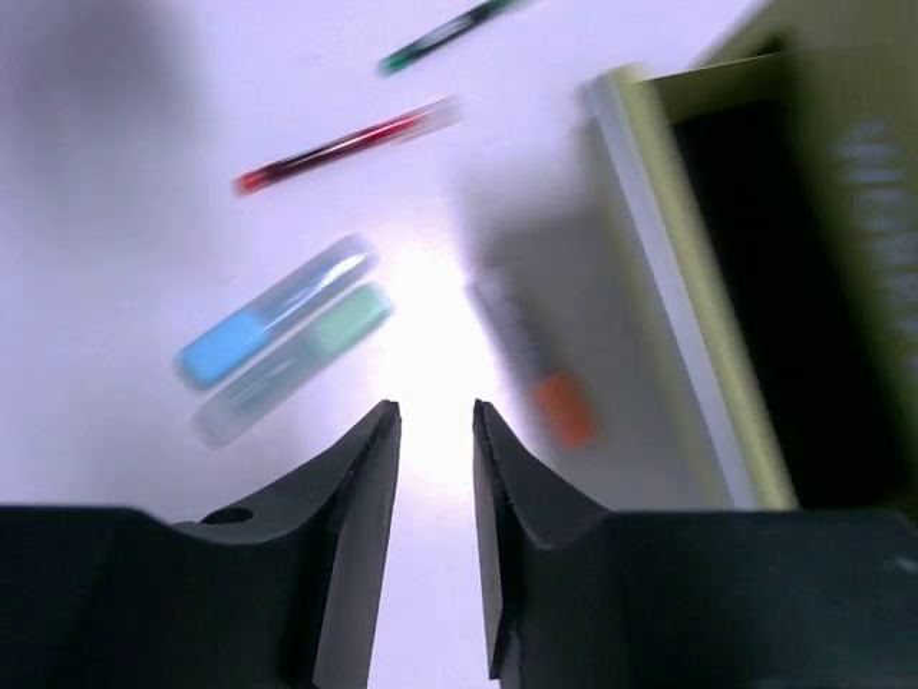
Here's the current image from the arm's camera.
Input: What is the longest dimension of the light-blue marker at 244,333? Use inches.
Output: Approx. 4.9 in
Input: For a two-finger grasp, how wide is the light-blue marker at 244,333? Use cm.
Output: Approx. 2.5 cm
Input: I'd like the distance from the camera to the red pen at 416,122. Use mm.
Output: Approx. 351 mm
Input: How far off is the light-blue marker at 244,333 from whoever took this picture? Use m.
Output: Approx. 0.300 m
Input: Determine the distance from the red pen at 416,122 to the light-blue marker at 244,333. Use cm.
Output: Approx. 16.9 cm
